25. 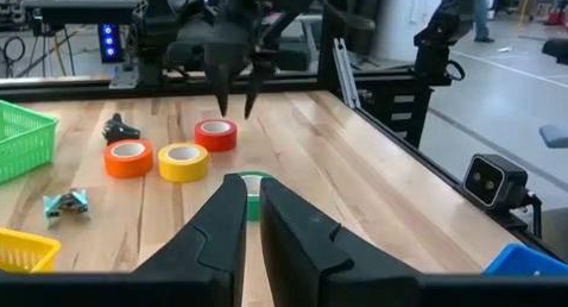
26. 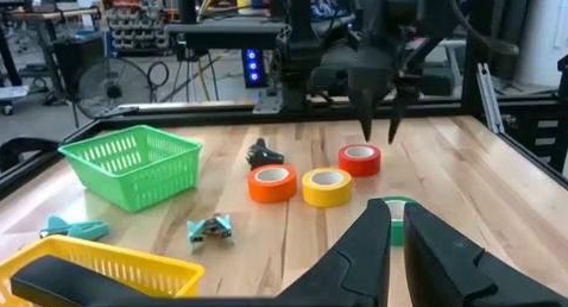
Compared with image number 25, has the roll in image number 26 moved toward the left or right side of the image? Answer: right
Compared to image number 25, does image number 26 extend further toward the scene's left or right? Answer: left
